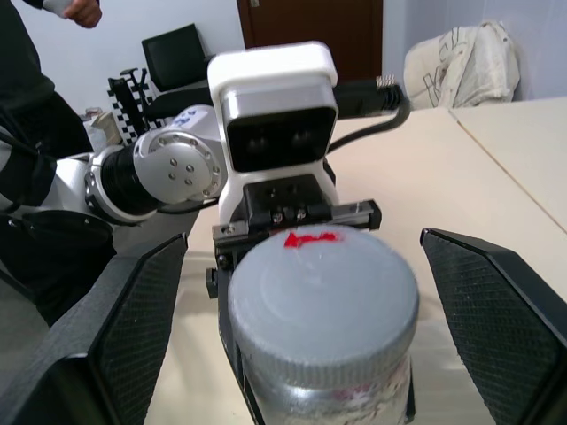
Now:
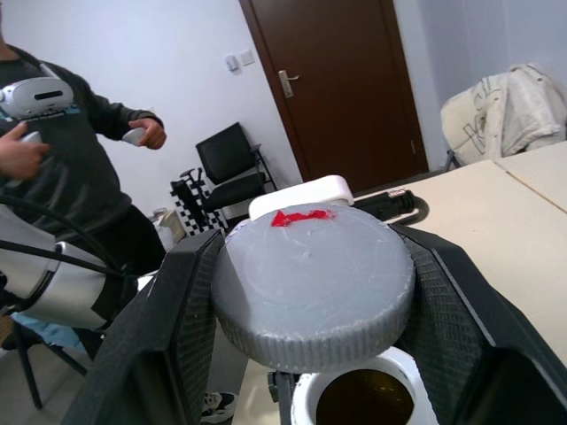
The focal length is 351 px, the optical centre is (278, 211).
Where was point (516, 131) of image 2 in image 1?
[470, 89]
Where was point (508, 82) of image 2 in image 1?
[476, 37]
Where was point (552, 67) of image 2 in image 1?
[518, 30]
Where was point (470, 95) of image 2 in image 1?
[438, 43]
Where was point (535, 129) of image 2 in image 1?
[488, 90]
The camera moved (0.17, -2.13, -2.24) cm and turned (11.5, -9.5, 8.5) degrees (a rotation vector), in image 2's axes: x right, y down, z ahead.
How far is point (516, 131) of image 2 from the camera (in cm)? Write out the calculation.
In image 1: (470, 89)
Lens distortion: small
With the camera's turn undone = (470, 89) rotated by (-11.5, 9.5, -8.5) degrees = (522, 123)
Shift in y = 123 - 131 = -8 px, too small to triangulate
Depth by eye ≈ 102.3 cm
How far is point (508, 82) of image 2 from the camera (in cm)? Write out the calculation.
In image 1: (476, 37)
Lens distortion: small
With the camera's turn undone = (476, 37) rotated by (-11.5, 9.5, -8.5) degrees = (514, 73)
Shift in y = 73 - 82 = -9 px, too small to triangulate
Depth by eye ≈ 109.1 cm
